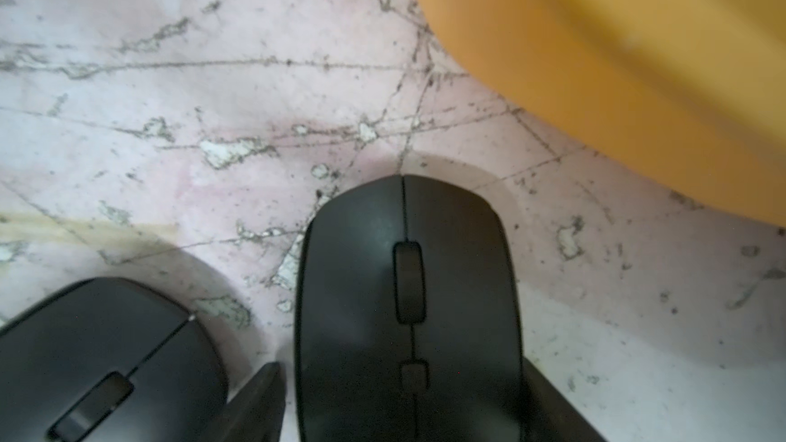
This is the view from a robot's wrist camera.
Distance, please: fingertips to the black mouse at (407, 328). I need it in inches.
1.2 inches
